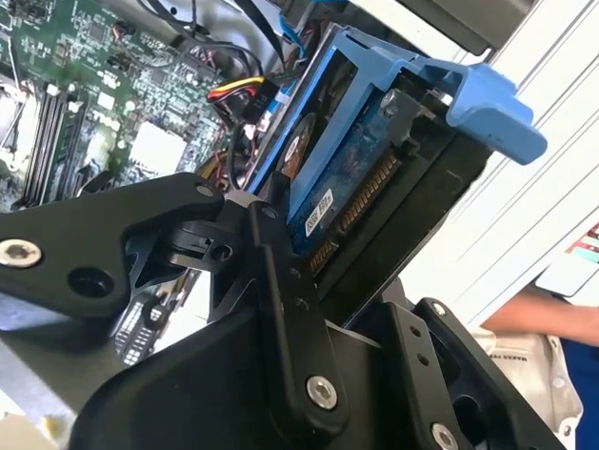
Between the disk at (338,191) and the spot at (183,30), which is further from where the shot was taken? Between the spot at (183,30) and the disk at (338,191), the object deeper in the scene is the spot at (183,30).
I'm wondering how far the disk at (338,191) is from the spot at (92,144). The real-world distance between the spot at (92,144) and the disk at (338,191) is approximately 0.339 metres.
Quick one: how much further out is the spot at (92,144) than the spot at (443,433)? The range offset of the spot at (92,144) beyond the spot at (443,433) is 0.299 metres.
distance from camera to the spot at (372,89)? From the viewpoint of this photo, the spot at (372,89) is 0.118 metres away.
